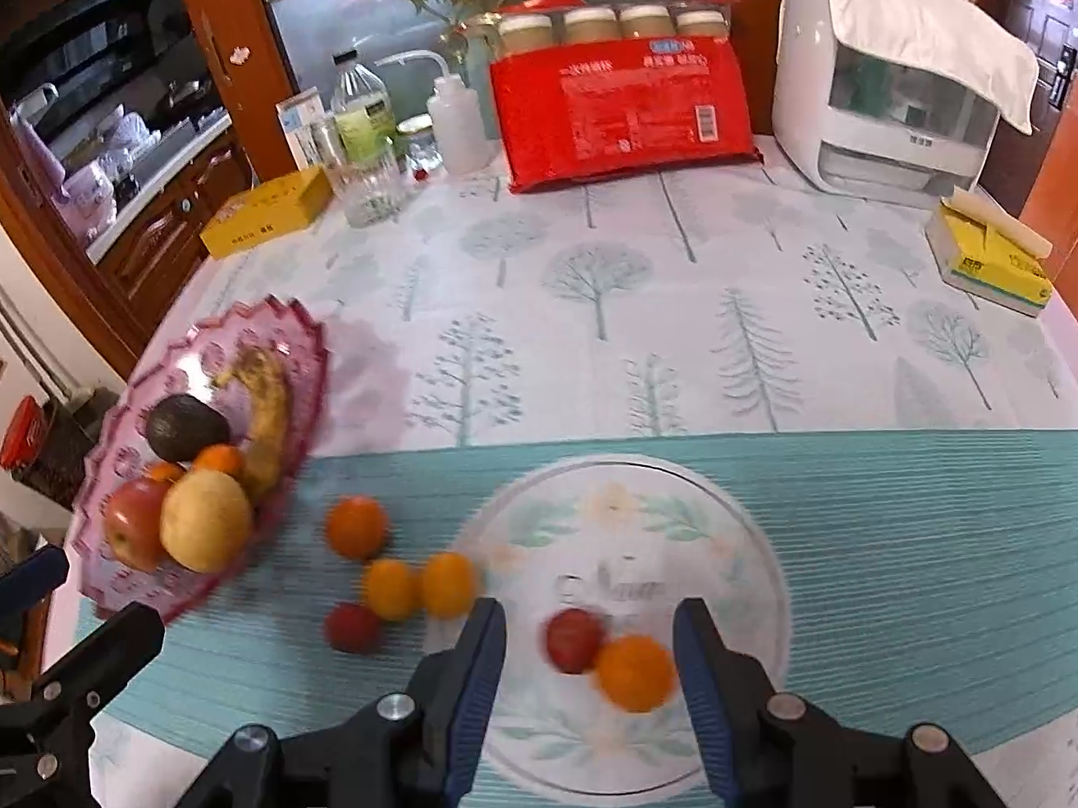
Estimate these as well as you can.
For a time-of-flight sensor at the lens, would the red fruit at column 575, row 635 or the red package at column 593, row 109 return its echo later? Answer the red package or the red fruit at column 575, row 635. The red package.
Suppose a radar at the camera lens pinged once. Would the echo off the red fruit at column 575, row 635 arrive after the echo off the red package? No.
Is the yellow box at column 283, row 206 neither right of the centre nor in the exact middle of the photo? Yes.
